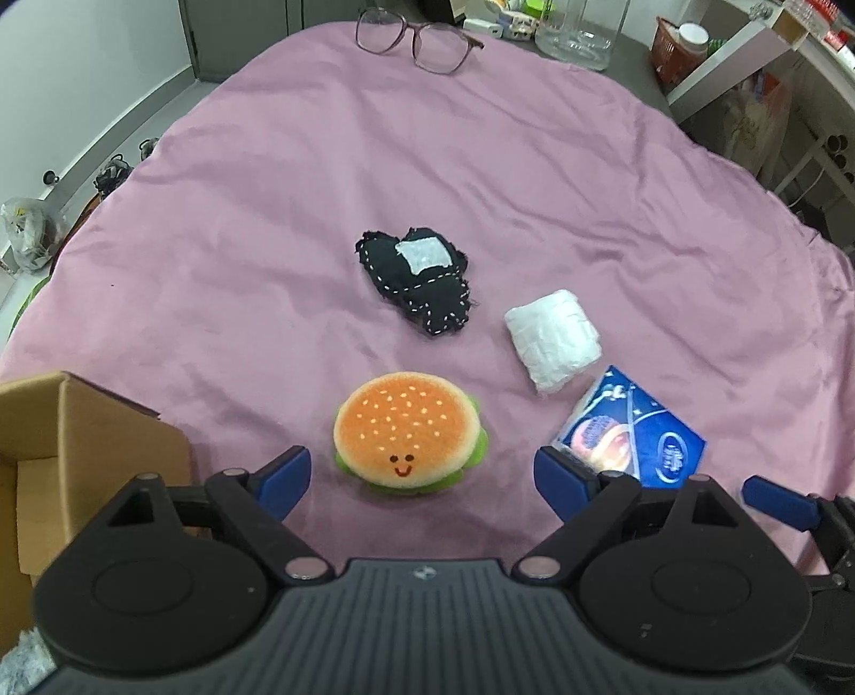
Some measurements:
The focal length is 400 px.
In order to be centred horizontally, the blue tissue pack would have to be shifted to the left.
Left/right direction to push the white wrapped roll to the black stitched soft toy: left.
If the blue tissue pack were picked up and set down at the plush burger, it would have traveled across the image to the left.
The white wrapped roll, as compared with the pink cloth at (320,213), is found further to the right in the image.
